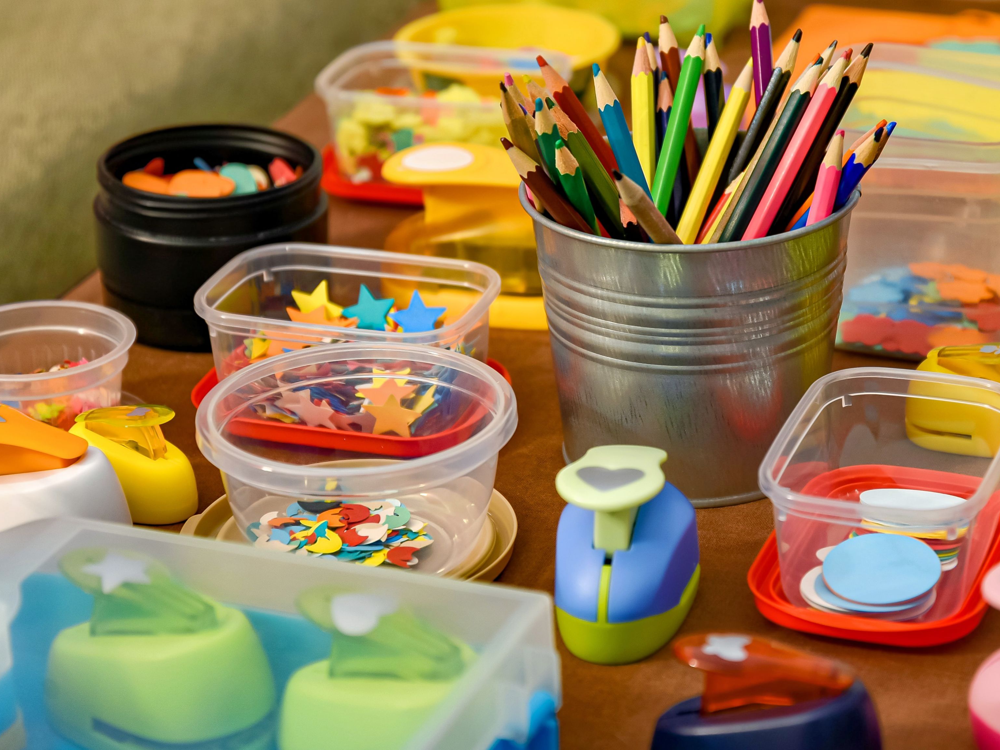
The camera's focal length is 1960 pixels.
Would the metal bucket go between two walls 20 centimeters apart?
Yes
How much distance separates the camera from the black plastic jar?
84.0 centimeters
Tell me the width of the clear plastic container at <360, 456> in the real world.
11.4 centimeters
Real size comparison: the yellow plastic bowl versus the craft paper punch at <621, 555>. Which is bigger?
The yellow plastic bowl
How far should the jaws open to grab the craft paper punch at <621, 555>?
4.6 centimeters
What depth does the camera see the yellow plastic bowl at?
113.6 centimeters
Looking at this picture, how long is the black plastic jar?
10.9 centimeters
